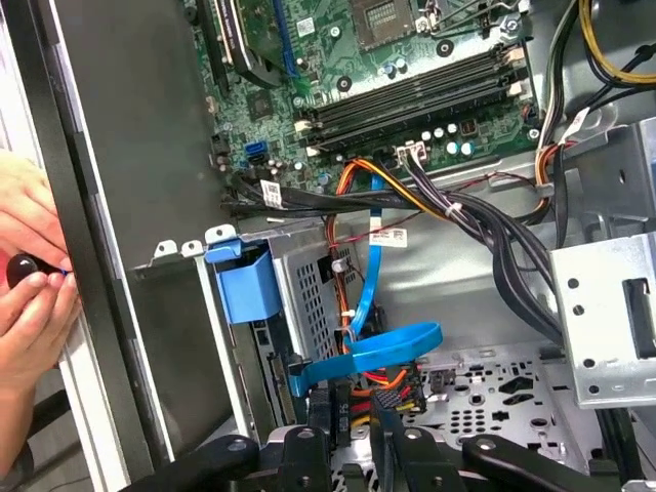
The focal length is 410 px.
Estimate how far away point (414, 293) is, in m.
0.329
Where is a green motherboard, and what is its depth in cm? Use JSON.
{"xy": [359, 62], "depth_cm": 30.3}
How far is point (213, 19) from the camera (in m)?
0.332
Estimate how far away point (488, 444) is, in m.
0.110
